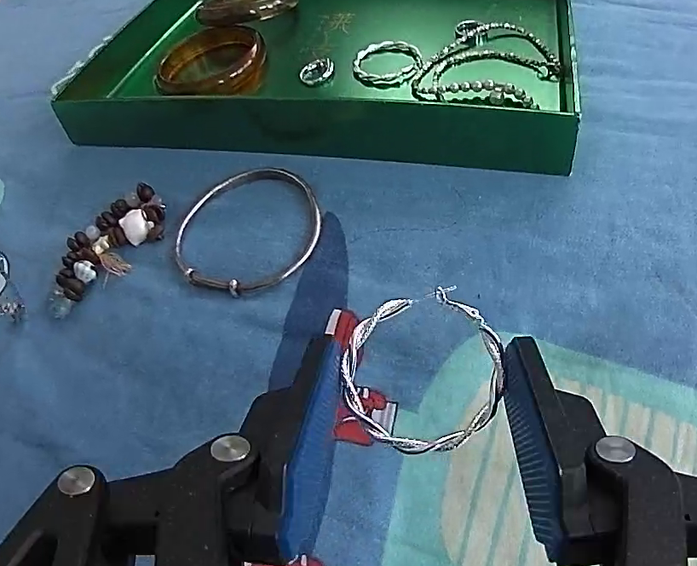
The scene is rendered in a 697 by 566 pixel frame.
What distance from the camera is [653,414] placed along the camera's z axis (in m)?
0.153

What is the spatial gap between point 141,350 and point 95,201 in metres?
0.107

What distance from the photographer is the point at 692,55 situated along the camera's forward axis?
25.3 centimetres

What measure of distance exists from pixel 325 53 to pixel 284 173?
4.24 inches

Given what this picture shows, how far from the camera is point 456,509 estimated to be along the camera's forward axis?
15.6cm

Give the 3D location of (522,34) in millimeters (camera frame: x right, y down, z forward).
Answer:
(103, -149, 279)

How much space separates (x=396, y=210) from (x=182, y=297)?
9.9cm

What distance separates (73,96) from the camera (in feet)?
0.950

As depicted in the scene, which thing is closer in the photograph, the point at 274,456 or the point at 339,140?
the point at 274,456

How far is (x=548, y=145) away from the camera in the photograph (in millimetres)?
205

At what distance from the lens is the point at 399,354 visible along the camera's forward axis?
0.612ft

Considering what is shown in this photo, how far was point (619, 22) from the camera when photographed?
11.18 inches

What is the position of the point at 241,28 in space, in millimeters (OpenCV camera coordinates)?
(-75, -163, 311)

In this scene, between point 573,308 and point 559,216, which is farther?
point 559,216

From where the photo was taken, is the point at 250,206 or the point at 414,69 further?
the point at 414,69

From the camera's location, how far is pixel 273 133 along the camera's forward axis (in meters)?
0.245

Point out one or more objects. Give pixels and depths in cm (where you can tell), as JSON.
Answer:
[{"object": "plain silver bangle", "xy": [249, 241]}, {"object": "twisted silver hoop", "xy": [423, 373]}, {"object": "bead bracelet", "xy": [108, 250]}, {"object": "green tray", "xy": [325, 143], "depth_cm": 24.0}]

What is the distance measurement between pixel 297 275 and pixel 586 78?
191mm
